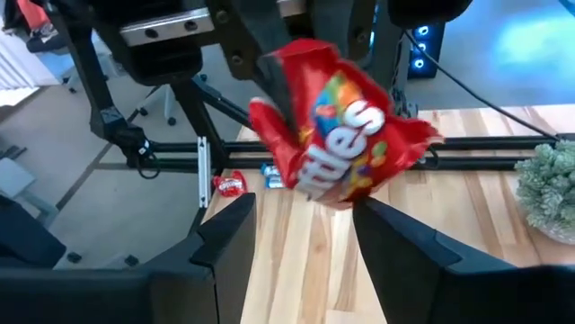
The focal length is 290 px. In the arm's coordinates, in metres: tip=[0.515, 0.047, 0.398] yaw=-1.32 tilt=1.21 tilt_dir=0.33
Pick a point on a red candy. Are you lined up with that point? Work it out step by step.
Red candy: at (356, 145)
Where the gripper would land if lowered straight down: (314, 209)
Error right in the picture ≈ 0.017 m
Error up in the picture ≈ -0.002 m
Picture right, in the arm's axes = (cos(yaw), sin(yaw)) = (cos(-1.32), sin(-1.32)) = (0.248, -0.969)
Picture up, in the arm's axes = (-sin(yaw), cos(yaw)) = (0.969, 0.248)
Move = error right · picture right + error up · picture up = 0.017 · (0.248, -0.969) + (-0.002) · (0.969, 0.248) = (0.002, -0.017) m
Target = tip + move = (0.515, 0.047) + (0.002, -0.017) = (0.517, 0.030) m
Length of the move = √(0.002² + (-0.017)²) = 0.017 m
Lined up (within 0.02 m)? 0.017 < 0.02, so yes
